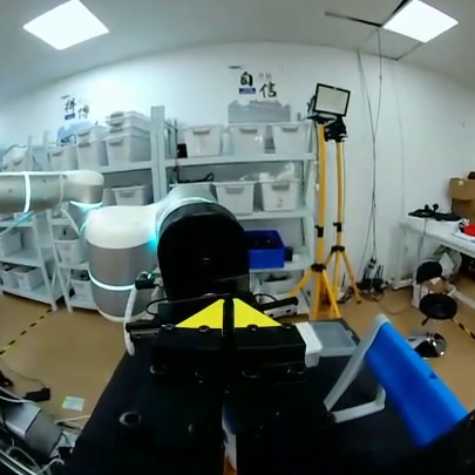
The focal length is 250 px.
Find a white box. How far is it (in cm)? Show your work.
Pixel: (203, 138)
Edge pixels: (186, 141), (221, 139)
Size in pixels = √((221 − 186)² + (141 − 139)²) = 35 px
True size ≈ 25.7 cm
Distance from the camera = focal length × true size ÷ size in pixels = 250 × 25.7 ÷ 35 = 183.6 cm
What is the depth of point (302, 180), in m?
2.161
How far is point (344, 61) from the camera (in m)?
2.091
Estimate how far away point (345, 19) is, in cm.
151.8
